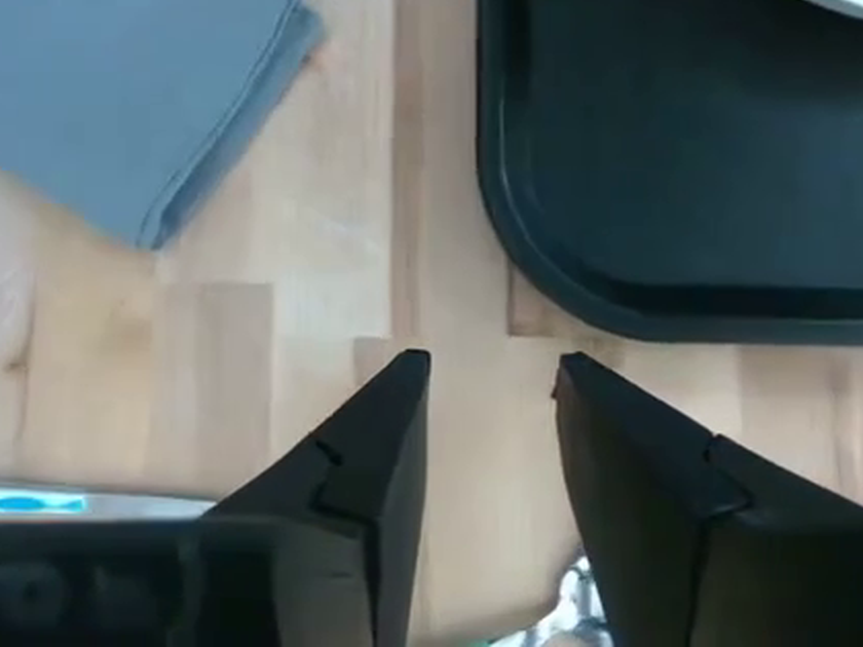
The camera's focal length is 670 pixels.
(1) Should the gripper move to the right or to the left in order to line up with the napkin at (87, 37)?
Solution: Left
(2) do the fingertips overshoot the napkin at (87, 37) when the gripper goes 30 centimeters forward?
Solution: Yes
